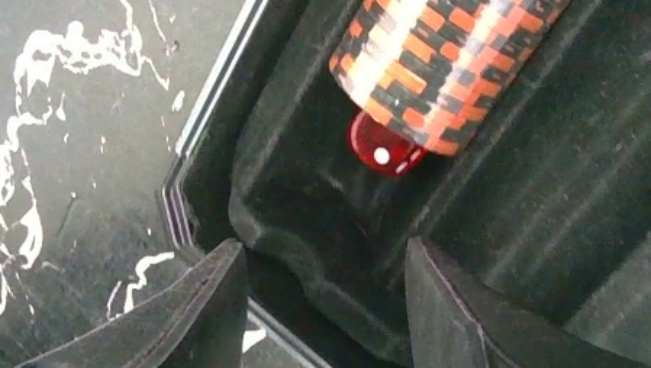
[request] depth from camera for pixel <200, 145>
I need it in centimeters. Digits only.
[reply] 15.8
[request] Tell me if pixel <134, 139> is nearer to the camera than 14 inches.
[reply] Yes
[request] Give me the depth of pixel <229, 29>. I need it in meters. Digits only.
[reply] 0.204
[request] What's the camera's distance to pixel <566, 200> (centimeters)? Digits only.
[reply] 16.1
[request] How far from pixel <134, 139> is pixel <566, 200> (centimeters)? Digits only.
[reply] 15.1
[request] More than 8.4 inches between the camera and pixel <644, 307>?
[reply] No
